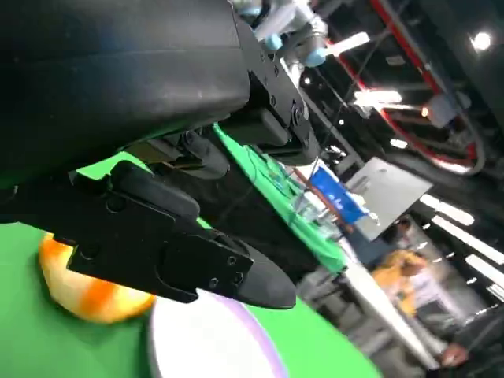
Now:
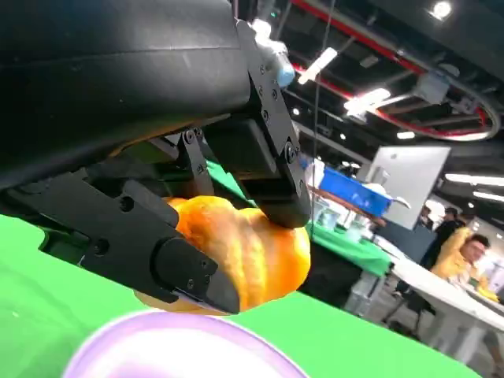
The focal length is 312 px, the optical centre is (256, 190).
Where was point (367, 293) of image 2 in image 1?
[316, 282]
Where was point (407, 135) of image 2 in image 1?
[399, 144]
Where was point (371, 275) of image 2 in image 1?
[325, 269]
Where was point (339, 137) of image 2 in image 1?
[337, 120]
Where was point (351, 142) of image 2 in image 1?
[346, 130]
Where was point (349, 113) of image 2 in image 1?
[356, 102]
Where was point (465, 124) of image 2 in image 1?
[454, 153]
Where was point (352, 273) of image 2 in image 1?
[309, 262]
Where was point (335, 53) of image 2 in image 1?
[367, 39]
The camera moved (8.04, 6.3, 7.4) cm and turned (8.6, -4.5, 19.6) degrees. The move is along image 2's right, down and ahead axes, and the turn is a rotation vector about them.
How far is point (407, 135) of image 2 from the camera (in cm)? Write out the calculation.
In image 1: (399, 144)
Lens distortion: small
Without the rotation = (399, 144) rotated by (-8.6, 4.5, -19.6) degrees = (409, 139)
Disparity in y = 139 - 135 = 4 px, too small to triangulate
Depth ≈ 619.9 cm
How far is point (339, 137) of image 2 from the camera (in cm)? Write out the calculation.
In image 1: (337, 120)
Lens distortion: small
Without the rotation = (337, 120) rotated by (-8.6, 4.5, -19.6) degrees = (340, 139)
Disparity in y = 139 - 137 = 2 px, too small to triangulate
Depth ≈ 654.7 cm
